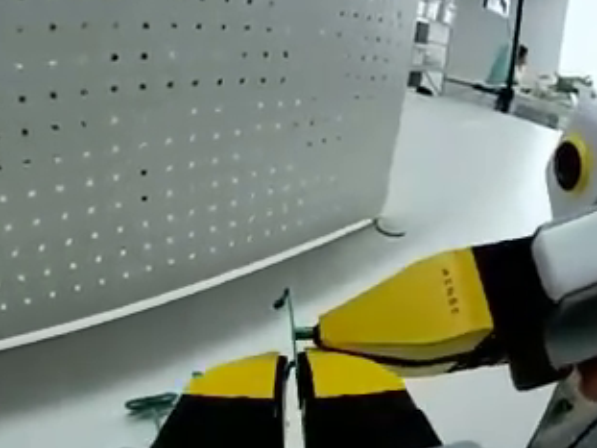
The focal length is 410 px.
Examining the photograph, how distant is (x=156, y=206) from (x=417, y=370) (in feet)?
1.011

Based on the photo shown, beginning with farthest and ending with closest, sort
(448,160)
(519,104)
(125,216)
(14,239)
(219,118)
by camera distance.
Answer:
(519,104) → (448,160) → (219,118) → (125,216) → (14,239)

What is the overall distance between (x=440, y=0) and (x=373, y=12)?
424.9 centimetres

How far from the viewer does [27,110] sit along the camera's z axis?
0.246m

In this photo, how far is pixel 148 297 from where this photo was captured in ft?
1.329

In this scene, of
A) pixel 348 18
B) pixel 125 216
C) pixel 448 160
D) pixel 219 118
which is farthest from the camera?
pixel 448 160

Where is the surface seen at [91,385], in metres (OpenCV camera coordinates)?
(-0.178, 0.148, 0.305)

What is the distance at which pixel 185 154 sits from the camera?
0.362m

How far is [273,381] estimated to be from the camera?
0.090 m

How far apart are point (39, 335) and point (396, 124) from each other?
53.7cm

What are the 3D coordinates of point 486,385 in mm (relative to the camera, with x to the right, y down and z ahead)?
(186, 167, 354)

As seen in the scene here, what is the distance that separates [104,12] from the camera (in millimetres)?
252

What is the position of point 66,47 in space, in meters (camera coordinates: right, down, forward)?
(-0.173, -0.125, 0.244)

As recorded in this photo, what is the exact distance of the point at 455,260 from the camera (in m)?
0.106

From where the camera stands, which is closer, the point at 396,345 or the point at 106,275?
the point at 396,345

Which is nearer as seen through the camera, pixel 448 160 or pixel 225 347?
pixel 225 347

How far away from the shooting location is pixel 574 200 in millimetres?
151

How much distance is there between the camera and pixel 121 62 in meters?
0.282

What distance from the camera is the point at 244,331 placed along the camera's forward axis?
402 mm

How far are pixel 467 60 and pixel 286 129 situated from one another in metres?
4.836

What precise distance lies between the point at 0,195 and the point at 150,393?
205mm

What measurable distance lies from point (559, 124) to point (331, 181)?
3.021m

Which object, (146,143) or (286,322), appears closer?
(146,143)
